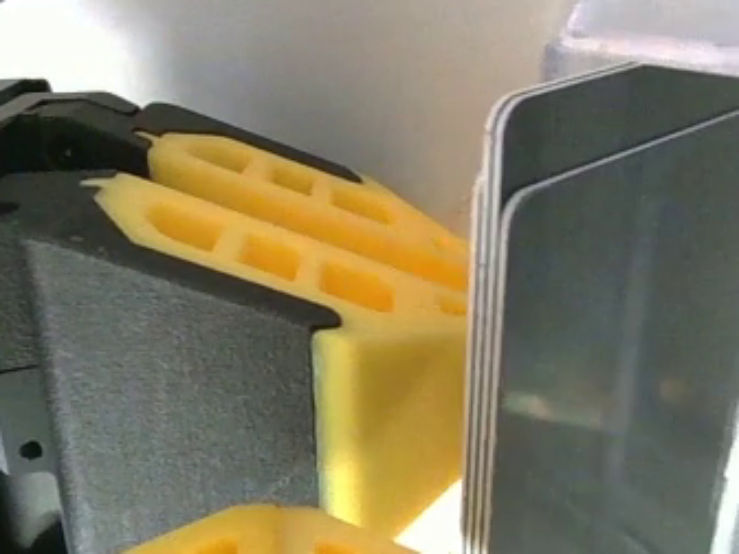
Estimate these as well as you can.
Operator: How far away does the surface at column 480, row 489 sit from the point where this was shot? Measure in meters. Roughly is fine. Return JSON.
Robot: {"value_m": 0.10}
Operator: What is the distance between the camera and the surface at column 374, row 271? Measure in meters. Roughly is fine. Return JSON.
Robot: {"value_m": 0.12}
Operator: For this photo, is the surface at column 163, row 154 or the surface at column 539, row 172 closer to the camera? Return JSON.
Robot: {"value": "surface at column 539, row 172"}
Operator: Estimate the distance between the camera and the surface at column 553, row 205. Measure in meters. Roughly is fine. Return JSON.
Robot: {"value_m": 0.09}
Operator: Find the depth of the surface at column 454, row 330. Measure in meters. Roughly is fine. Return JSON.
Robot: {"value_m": 0.11}
